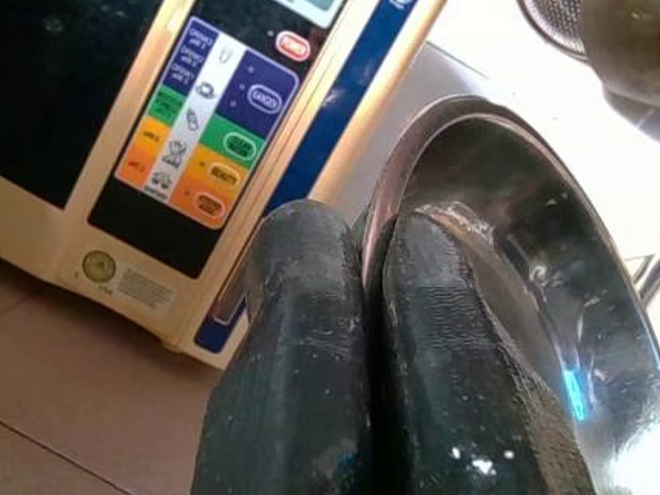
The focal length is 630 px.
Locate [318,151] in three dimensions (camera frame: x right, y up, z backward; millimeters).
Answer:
(-7, 54, -345)

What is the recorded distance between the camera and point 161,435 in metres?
0.331

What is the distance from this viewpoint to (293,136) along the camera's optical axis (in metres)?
0.342

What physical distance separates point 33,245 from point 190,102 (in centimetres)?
12.2

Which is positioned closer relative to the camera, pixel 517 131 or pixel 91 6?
pixel 517 131

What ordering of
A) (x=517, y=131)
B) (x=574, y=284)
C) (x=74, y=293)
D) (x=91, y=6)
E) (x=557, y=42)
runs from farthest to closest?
(x=557, y=42) → (x=74, y=293) → (x=91, y=6) → (x=574, y=284) → (x=517, y=131)

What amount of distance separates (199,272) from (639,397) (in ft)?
0.763

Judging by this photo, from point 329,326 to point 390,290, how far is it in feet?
0.045

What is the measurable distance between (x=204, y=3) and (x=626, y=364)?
0.864ft

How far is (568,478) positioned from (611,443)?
17.8 centimetres

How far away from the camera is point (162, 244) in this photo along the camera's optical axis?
1.153 ft

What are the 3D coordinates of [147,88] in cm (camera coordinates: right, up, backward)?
(-10.0, 8.7, -33.1)

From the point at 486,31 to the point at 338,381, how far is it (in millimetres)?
491

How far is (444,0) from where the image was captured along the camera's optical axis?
0.336 meters

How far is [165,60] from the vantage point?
32.9cm

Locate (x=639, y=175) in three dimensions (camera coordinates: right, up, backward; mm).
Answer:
(260, 61, -523)

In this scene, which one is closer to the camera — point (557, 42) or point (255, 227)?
point (255, 227)

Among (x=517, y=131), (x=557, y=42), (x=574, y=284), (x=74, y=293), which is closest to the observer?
(x=517, y=131)

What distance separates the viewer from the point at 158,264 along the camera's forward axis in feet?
1.162

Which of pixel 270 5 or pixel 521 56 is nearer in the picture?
pixel 270 5

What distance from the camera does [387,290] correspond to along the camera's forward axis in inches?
3.15

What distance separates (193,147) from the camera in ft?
1.114

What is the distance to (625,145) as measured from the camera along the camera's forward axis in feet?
1.700
